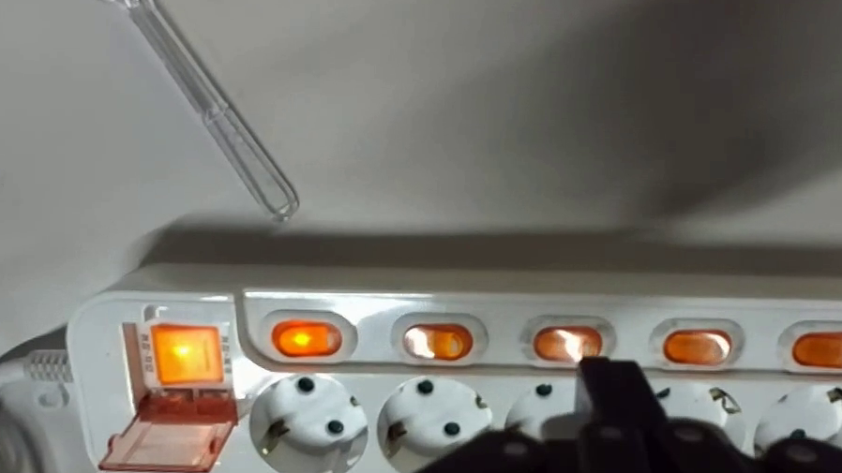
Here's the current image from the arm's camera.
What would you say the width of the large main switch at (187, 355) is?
I'd estimate 2.3 cm.
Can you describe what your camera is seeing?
I see a white power strip with a row of orange switches above round sockets, a clear plastic stick-like item lying on the pale surface behind it, and dark gripper parts at the bottom edge.
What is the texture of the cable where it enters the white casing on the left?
It has a ribbed white sleeve.
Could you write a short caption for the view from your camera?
A white power strip with orange switches sits on a pale surface near a clear plastic stick.
